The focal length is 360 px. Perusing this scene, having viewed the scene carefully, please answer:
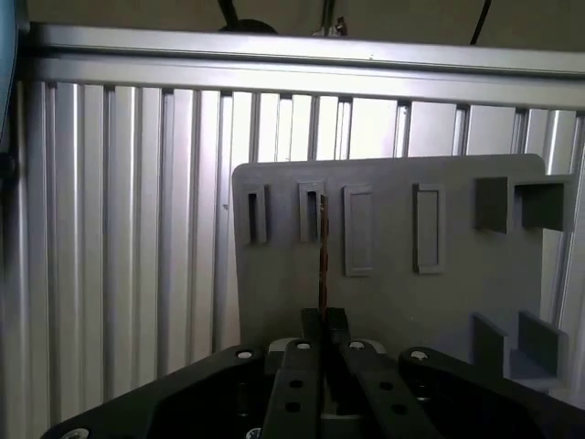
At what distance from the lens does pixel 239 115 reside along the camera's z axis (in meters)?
0.242

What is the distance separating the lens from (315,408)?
0.271 feet

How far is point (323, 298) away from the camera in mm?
188

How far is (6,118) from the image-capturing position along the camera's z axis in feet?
0.709

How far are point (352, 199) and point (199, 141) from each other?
4.32 inches

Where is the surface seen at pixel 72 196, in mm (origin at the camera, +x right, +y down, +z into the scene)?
(-153, -19, 249)

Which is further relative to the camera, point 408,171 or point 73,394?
point 73,394

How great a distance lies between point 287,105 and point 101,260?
168 millimetres

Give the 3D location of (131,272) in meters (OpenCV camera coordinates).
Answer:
(-0.114, 0.034, 0.254)

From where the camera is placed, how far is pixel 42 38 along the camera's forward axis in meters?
0.238

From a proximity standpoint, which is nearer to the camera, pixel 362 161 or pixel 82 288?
pixel 362 161

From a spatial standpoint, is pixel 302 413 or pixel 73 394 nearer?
pixel 302 413

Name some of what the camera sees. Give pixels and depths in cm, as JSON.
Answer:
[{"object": "desk", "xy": [118, 228], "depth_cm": 25.1}, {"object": "grey fixture plate", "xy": [393, 301], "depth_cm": 24.5}]

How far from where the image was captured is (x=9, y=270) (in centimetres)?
25.5

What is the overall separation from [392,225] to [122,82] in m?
0.205

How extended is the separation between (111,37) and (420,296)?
270mm

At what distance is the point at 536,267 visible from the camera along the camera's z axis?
0.243m

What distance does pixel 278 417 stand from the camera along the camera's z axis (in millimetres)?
79
